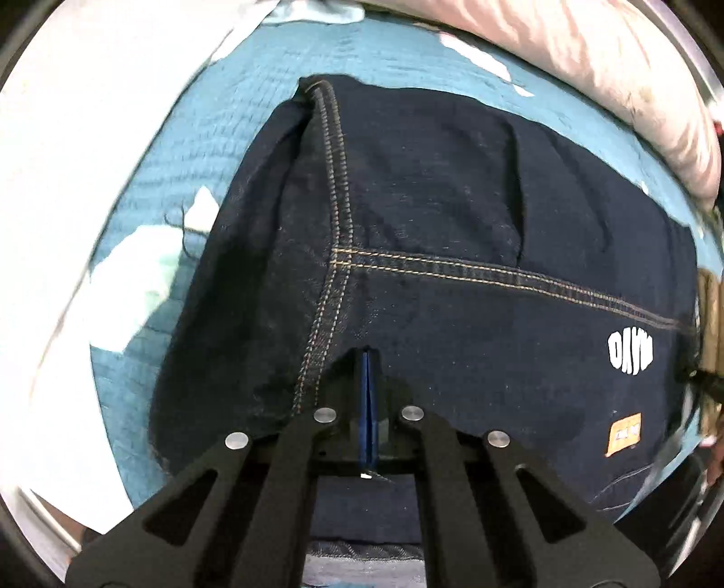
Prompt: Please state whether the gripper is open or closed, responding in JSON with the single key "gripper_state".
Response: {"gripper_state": "closed"}

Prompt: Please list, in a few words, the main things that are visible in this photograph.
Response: Dark blue garment, teal bedspread, pale pink padded item, white material, black gripper.

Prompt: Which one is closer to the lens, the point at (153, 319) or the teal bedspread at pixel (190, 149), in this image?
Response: The point at (153, 319) is closest.

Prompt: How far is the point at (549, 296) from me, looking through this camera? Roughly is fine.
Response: 129 millimetres.

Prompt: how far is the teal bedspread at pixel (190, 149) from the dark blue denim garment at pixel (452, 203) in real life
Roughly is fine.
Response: About 180 millimetres.

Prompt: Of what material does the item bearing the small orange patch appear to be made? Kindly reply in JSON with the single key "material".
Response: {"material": "denim"}

